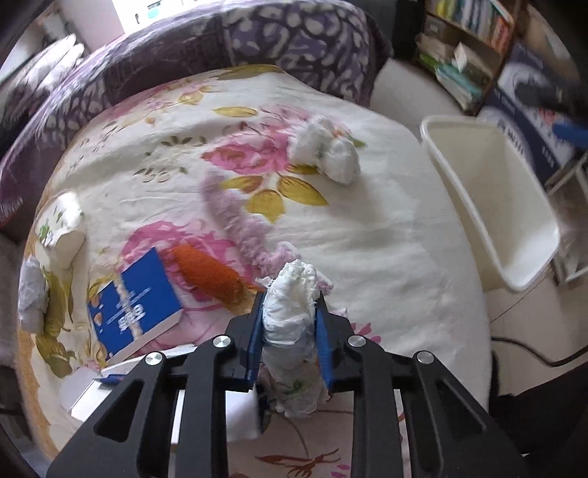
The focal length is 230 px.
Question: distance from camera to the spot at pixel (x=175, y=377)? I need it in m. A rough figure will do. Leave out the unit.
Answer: 0.06

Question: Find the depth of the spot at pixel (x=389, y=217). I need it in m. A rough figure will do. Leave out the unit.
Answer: 0.16

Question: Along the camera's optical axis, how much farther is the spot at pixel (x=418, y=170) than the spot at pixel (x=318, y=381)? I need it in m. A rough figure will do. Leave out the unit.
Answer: 0.07

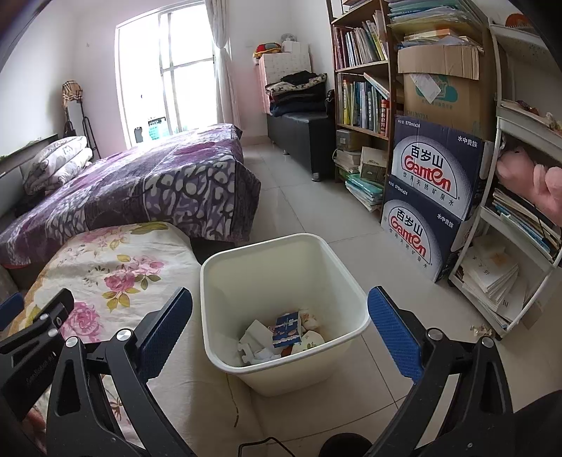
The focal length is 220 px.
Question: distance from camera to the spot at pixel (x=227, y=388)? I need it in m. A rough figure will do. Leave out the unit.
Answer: 0.25

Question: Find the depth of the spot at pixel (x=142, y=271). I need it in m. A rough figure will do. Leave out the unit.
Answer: 0.35

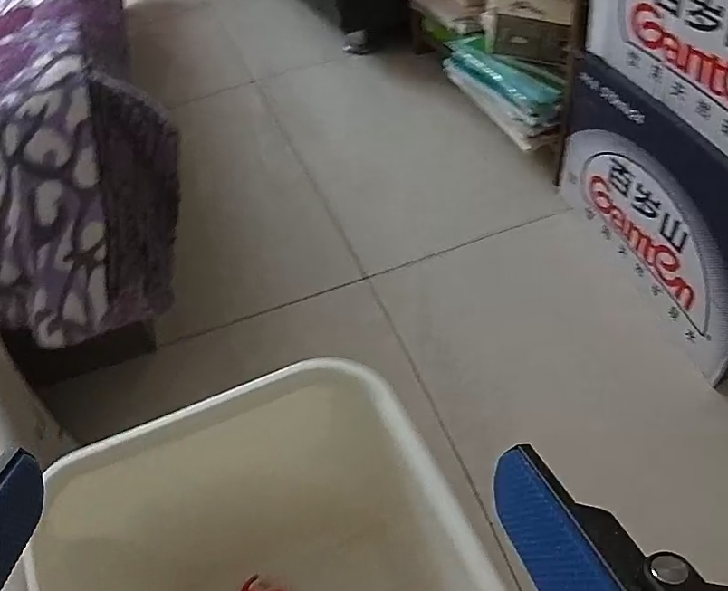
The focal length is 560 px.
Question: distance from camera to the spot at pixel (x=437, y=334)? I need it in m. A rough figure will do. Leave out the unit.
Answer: 0.65

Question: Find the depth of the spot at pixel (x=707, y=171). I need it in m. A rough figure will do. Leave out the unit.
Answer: 0.49

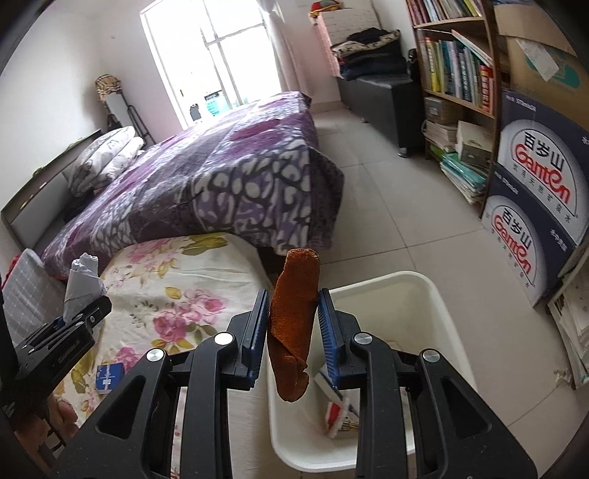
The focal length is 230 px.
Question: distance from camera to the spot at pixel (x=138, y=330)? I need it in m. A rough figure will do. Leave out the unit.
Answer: 0.33

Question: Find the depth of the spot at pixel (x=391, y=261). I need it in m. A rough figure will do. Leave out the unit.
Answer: 0.62

